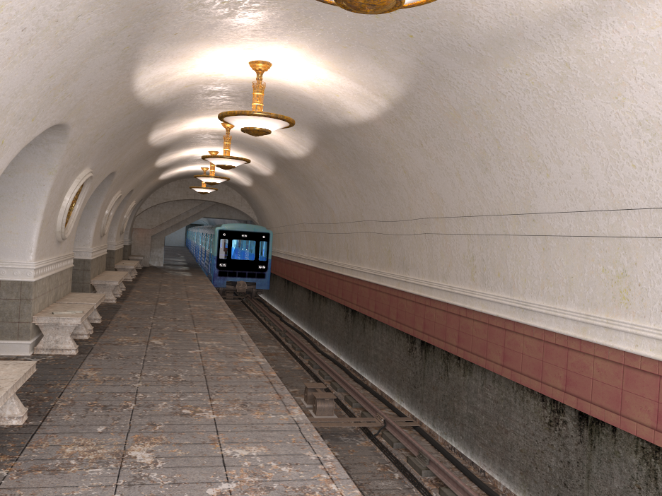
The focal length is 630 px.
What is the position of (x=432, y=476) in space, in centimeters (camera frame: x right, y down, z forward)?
(123, 277, 764)

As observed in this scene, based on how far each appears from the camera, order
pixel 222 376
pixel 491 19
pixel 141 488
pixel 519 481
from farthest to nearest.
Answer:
pixel 222 376
pixel 519 481
pixel 491 19
pixel 141 488

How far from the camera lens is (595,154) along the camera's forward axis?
17.6 ft

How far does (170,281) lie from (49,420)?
15.6m

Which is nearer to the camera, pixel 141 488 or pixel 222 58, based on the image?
pixel 141 488

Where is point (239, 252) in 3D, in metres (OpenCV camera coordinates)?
(-3.41, 0.17, 23.27)

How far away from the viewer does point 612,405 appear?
5.57 meters

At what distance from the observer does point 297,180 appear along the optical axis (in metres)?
16.0

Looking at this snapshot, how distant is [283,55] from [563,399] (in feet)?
16.6

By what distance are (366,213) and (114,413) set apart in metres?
7.14

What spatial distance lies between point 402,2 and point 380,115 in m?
5.15

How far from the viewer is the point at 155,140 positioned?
12.9 meters

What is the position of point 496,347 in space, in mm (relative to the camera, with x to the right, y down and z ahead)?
(1983, 1201, 7571)

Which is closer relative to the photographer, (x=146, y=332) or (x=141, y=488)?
(x=141, y=488)

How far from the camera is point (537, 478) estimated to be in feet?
22.3

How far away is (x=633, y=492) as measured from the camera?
213 inches

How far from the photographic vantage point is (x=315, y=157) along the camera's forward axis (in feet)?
42.3

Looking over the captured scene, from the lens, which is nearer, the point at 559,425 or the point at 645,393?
the point at 645,393

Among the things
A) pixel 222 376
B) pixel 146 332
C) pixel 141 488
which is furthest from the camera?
pixel 146 332

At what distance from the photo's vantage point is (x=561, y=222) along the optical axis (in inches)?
244

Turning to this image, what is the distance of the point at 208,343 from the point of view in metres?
9.88

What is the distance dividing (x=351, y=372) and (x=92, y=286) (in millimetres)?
6316

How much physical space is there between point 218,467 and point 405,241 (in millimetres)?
6328
